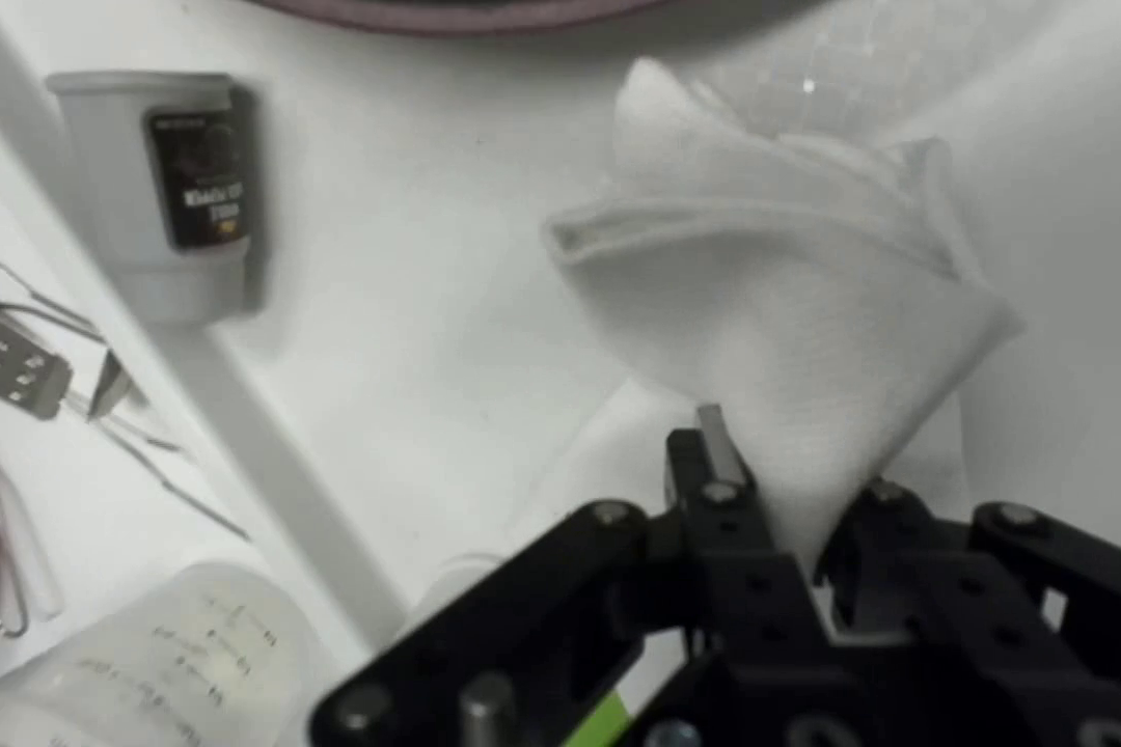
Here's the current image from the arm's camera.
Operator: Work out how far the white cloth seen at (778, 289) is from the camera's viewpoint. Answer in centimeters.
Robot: 14.2 centimeters
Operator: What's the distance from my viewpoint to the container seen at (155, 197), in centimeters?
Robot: 21.0 centimeters
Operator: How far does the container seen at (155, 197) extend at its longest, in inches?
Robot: 2.8 inches
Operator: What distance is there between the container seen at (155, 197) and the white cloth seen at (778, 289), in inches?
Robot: 6.8 inches
